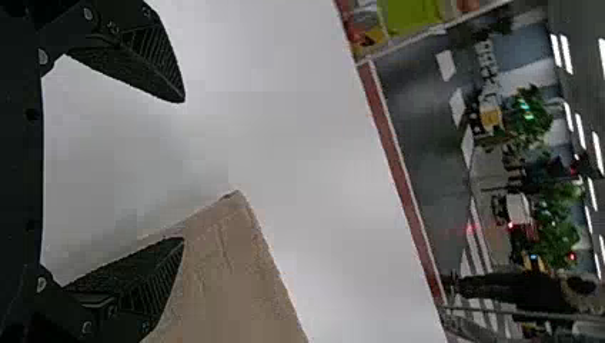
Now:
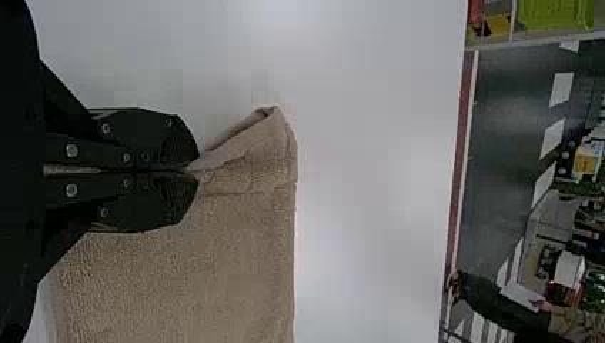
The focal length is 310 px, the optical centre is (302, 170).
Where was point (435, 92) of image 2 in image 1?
[347, 113]
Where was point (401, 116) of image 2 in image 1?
[329, 142]
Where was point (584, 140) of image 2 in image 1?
[481, 99]
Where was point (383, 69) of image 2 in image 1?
[301, 113]
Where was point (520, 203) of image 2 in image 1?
[458, 168]
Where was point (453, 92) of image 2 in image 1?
[360, 107]
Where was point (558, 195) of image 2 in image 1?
[483, 149]
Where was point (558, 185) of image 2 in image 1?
[479, 142]
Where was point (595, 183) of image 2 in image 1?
[505, 130]
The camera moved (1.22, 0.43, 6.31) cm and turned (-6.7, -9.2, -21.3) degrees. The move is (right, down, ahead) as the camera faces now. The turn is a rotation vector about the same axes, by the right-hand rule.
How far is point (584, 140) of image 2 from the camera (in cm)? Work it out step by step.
In image 1: (481, 99)
Lens distortion: small
Corrected for the turn = (481, 99) rotated by (6.7, 9.2, 21.3) degrees = (583, 141)
Disparity in x = 583 - 584 = -1 px, too small to triangulate
Estimated depth: about 644.3 cm
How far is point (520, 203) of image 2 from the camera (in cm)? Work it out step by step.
In image 1: (458, 168)
Lens distortion: small
Corrected for the turn = (458, 168) rotated by (6.7, 9.2, 21.3) degrees = (520, 203)
Disparity in x = 520 - 520 = 0 px, too small to triangulate
Estimated depth: about 460.0 cm
